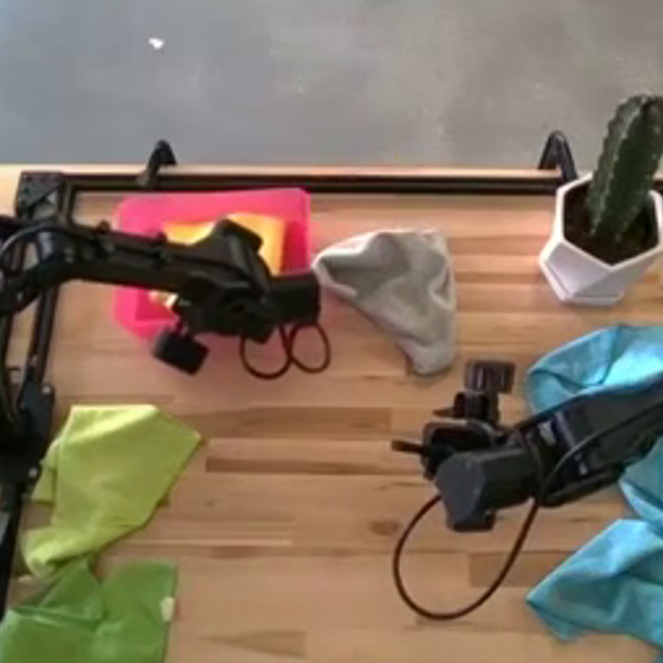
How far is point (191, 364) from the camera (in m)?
1.005
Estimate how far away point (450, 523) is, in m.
0.863
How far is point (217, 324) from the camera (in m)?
0.889
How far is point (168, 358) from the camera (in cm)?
99.4
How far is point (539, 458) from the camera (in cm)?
74.0
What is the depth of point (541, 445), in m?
0.748
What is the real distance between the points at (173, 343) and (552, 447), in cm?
46.4
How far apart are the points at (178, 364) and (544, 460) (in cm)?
46.5
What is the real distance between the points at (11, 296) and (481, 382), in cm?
45.4
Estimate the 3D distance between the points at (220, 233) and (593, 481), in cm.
51.8
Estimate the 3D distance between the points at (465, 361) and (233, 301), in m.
0.246
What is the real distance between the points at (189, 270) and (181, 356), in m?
0.224
